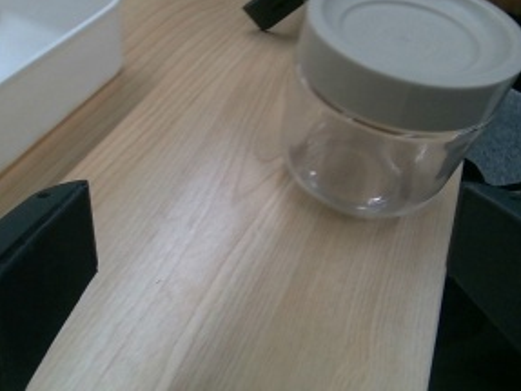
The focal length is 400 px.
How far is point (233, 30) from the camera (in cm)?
29.7
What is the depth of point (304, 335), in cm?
15.5
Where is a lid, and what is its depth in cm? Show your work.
Location: (412, 50)
Endpoints: (304, 29), (514, 77)
Span in pixels = √((514 − 304)² + (77 − 29)²) = 215 px
Real span ≈ 7.0 cm
Depth = focal length × real span / span in pixels = 400 × 7.0 / 215 = 13.0 cm
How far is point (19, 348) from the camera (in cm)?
6.7
